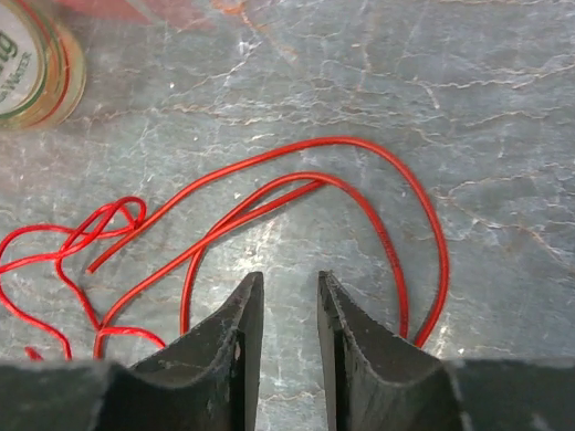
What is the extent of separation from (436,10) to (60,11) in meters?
0.185

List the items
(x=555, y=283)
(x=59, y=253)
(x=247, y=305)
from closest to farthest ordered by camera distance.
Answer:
1. (x=247, y=305)
2. (x=555, y=283)
3. (x=59, y=253)

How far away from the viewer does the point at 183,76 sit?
206 millimetres

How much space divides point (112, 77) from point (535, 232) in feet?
0.665

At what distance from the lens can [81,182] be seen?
21.3cm

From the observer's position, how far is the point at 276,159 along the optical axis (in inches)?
7.52

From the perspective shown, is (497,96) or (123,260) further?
(123,260)

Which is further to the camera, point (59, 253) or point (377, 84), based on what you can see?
point (59, 253)

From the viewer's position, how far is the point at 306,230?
185mm

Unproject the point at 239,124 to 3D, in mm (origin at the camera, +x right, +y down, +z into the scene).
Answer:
(-22, -41, 197)

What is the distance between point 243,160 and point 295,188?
26 millimetres

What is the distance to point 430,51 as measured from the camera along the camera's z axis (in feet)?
0.593

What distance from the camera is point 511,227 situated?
0.546ft

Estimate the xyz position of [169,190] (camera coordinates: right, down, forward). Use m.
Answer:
(-0.054, -0.011, 0.202)

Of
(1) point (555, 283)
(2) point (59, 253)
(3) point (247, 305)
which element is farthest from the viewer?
(2) point (59, 253)

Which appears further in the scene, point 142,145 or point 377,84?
point 142,145

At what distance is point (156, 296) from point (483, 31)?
18.1 cm

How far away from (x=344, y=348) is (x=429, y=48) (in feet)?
0.471

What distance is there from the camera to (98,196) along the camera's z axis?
21.0cm

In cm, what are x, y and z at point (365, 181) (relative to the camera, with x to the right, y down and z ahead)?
(3.3, -1.4, 18.1)

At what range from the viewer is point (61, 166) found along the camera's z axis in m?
0.217

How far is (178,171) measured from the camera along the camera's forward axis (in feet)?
0.662

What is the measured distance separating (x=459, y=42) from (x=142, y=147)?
0.148 metres
